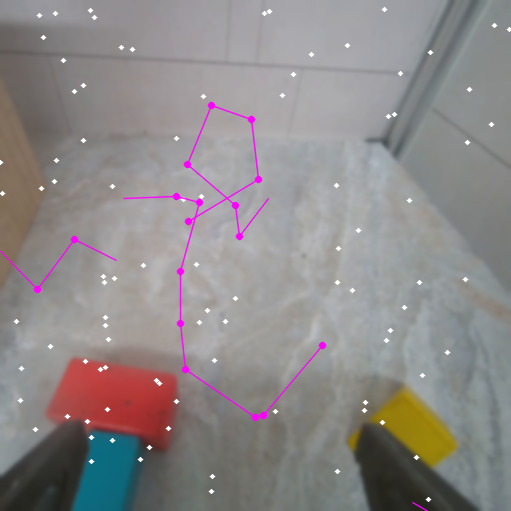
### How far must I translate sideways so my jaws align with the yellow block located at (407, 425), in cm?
right: 9.6 cm

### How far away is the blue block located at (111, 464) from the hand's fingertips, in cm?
7.1 cm

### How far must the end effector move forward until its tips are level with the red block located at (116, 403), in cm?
3.7 cm

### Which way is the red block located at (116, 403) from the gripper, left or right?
left

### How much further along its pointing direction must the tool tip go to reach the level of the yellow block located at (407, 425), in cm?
3.8 cm

